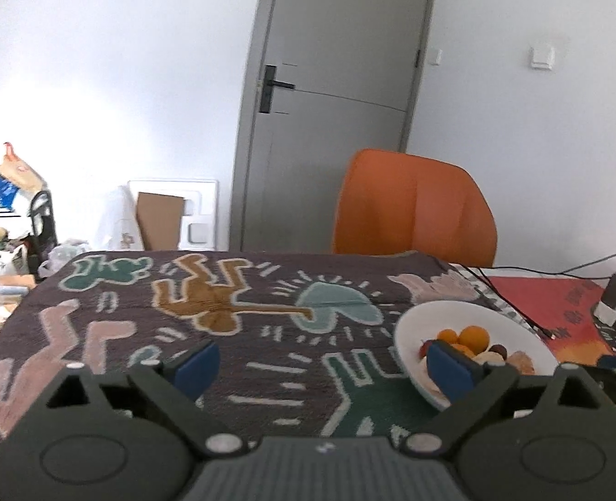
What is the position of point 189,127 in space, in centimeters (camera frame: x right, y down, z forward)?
(-57.2, -59.2, 149.4)

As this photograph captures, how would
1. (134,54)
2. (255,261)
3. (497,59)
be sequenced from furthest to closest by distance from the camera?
1. (134,54)
2. (497,59)
3. (255,261)

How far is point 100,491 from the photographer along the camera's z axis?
0.127ft

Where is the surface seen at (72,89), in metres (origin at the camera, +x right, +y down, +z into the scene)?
(-1.173, -0.803, 1.250)

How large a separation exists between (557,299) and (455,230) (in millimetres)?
359

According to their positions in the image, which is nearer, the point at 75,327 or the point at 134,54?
the point at 75,327

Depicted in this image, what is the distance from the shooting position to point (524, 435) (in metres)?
0.052

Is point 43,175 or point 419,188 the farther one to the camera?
point 43,175

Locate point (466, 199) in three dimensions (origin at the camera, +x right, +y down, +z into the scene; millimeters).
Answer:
(428, -141, 850)

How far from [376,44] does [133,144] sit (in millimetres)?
1307

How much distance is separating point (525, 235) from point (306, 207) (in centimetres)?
110.8

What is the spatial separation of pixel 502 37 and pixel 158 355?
4.892 ft

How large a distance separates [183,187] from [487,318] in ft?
4.989

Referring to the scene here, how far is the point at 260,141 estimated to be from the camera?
5.248ft

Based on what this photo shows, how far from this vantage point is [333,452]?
55mm

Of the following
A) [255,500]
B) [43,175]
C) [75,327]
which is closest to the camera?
[255,500]

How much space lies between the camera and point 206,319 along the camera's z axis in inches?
14.12

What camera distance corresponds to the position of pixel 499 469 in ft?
0.145

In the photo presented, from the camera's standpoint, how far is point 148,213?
5.106ft

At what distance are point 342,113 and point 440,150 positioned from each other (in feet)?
1.724

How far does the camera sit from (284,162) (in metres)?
1.670

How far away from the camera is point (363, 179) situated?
77.0 centimetres

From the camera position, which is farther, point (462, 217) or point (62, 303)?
point (462, 217)
